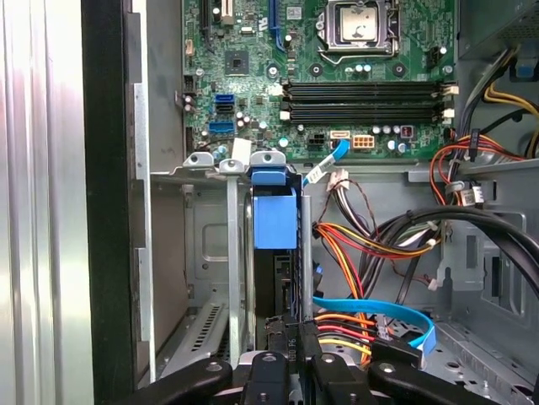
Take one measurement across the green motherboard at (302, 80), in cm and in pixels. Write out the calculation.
Physical size ≈ 24.5 cm
Endpoints: (184, 80), (452, 80)
Size in the image = 452 − 184 = 268 px
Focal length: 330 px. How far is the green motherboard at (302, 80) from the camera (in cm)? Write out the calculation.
Depth = focal length × physical size / size in the image = 330 × 24.5 / 268 = 30.2 cm
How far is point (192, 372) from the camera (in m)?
0.104
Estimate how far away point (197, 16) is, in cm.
30.3
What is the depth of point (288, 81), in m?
0.297
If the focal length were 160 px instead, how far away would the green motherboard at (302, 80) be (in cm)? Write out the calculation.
Depth = focal length × physical size / size in the image = 160 × 24.5 / 268 = 14.6 cm
